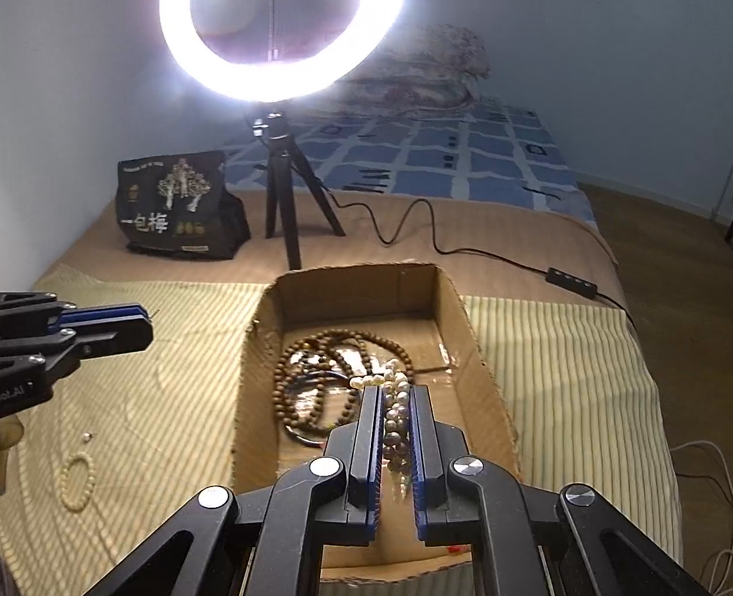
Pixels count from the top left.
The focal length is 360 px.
farther item, the black bag @ (179,206) vs the cloth @ (168,383): the black bag
the spot at pixel (153,429) distance from lens: 28 centimeters
estimated depth of the spot at pixel (564,354): 32 centimeters
the tripod @ (285,194) depth from viewpoint: 41 centimeters
the shallow cardboard box @ (471,352) depth from viewpoint: 27 centimeters
